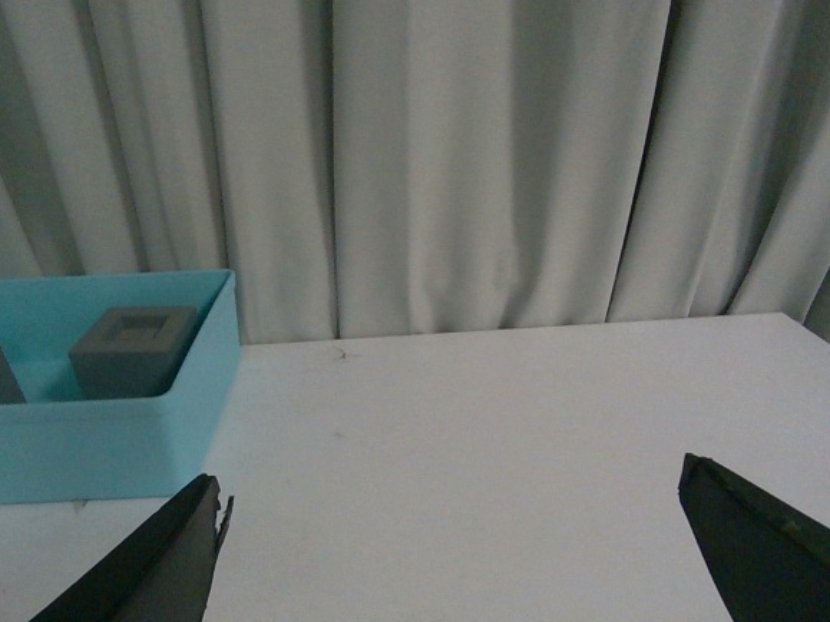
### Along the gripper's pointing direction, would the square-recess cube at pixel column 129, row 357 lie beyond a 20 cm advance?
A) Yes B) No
A

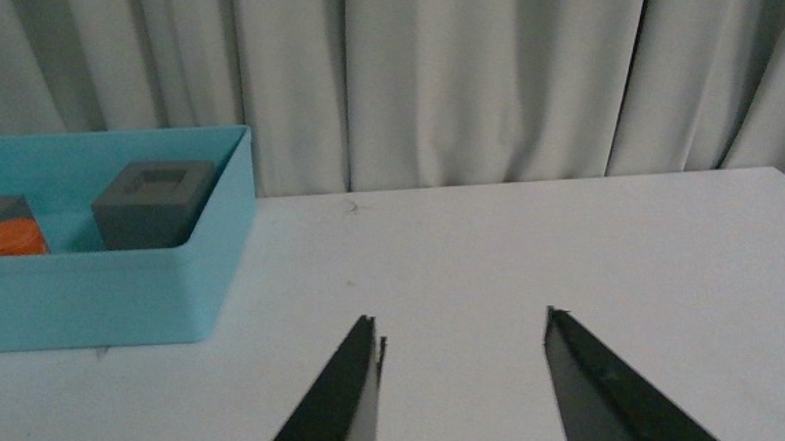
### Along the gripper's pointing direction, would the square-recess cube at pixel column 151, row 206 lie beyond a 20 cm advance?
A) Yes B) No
A

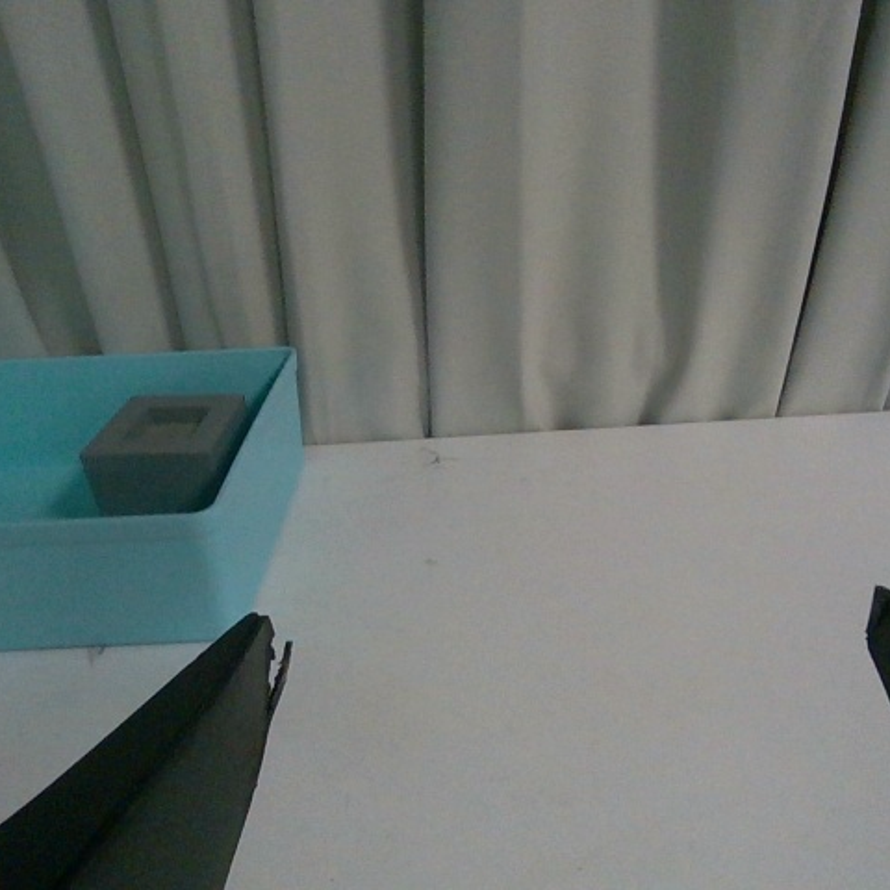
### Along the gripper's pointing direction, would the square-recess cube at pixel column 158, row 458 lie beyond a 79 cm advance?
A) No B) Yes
A

